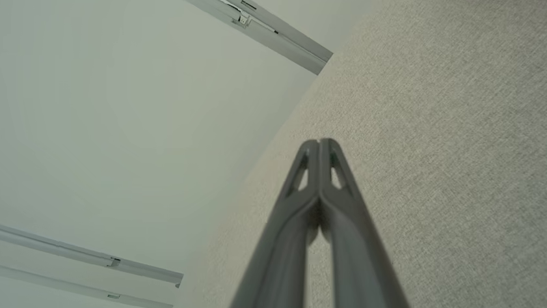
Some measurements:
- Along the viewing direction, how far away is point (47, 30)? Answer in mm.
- 748 mm
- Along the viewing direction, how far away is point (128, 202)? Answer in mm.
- 1105 mm
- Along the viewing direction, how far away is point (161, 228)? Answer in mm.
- 1191 mm
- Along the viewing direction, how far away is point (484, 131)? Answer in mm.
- 182 mm
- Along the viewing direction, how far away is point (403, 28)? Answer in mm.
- 298 mm
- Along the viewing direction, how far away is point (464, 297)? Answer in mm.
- 168 mm
